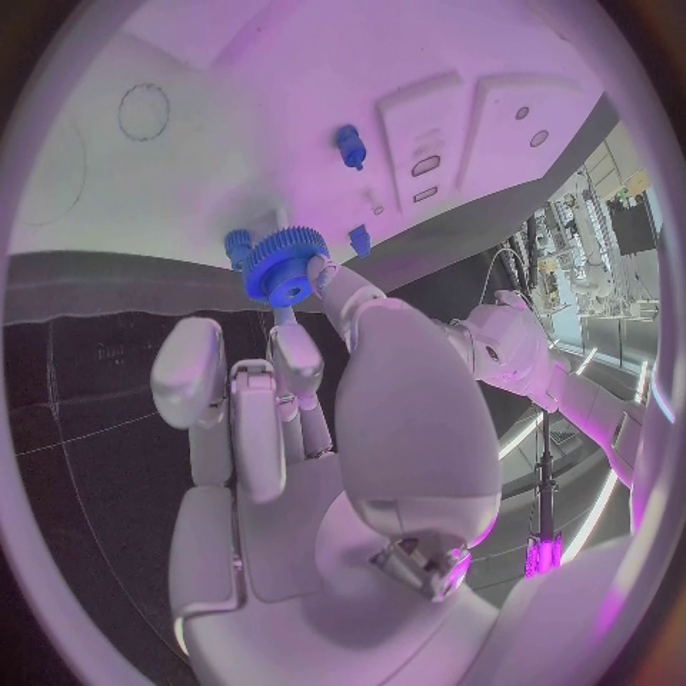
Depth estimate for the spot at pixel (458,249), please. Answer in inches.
14.9

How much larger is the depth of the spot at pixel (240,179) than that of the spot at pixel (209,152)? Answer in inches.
1.0

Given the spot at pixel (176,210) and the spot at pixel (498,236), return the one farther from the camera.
spot at pixel (498,236)

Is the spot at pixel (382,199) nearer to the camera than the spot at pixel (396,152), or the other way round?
spot at pixel (396,152)

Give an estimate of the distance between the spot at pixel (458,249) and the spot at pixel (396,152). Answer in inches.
14.9

